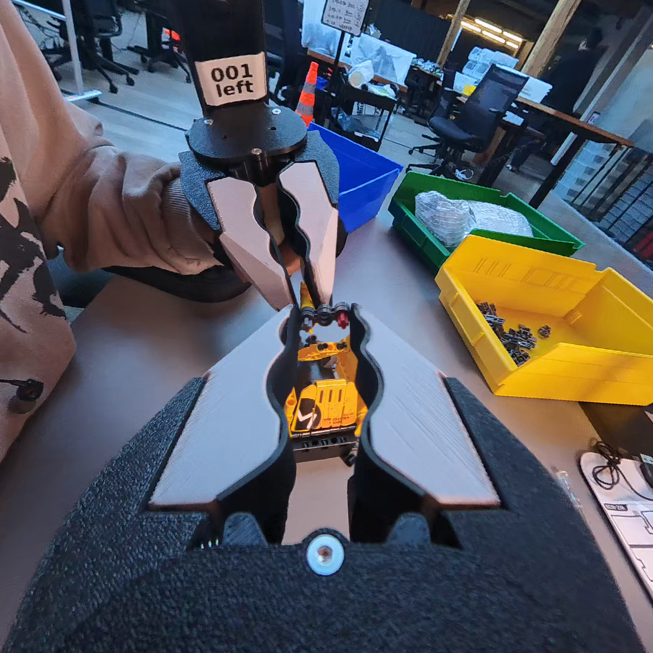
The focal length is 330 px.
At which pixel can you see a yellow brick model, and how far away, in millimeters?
(325, 406), 246 millimeters

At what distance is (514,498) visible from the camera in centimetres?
6.2

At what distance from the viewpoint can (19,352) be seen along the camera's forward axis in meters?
0.216

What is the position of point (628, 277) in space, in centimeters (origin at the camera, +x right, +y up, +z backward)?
(309.7, 50.7, -339.9)

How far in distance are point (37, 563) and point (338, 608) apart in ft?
0.748

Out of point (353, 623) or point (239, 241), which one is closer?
point (353, 623)

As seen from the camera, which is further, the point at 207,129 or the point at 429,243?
the point at 429,243

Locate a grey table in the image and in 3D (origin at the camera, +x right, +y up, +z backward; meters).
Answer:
(404, 272), at (0.128, 0.090, -0.551)

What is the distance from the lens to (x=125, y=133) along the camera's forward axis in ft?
7.787

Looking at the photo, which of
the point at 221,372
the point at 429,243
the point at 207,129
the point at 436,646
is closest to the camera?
the point at 436,646

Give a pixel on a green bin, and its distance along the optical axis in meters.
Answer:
(413, 223), 0.585 meters

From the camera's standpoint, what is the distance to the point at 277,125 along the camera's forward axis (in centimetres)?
21.2

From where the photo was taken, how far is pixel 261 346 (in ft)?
0.350

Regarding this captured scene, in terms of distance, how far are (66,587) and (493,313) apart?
52.3 centimetres

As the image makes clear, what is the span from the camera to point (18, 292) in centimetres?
22.4

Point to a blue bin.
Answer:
(361, 187)

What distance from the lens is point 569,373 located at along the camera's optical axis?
35.8cm

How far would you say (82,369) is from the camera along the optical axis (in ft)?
0.881

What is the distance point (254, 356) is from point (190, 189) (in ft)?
0.434

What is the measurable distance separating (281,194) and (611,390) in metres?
0.457

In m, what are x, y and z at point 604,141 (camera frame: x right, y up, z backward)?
(2.263, 1.507, -2.756)
